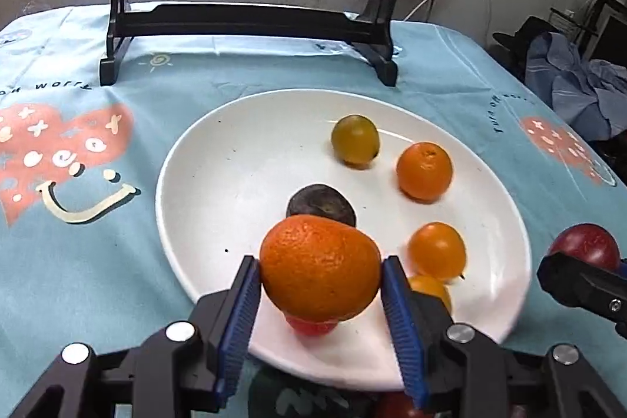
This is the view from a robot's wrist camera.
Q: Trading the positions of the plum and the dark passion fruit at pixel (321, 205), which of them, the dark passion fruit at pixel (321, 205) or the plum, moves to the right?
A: the dark passion fruit
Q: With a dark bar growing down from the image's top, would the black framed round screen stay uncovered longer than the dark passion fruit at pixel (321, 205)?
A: no
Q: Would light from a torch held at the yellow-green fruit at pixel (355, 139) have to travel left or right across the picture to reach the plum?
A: right
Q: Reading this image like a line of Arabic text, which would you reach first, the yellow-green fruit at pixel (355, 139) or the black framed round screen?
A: the yellow-green fruit
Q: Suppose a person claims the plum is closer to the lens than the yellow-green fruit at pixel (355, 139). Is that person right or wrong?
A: right
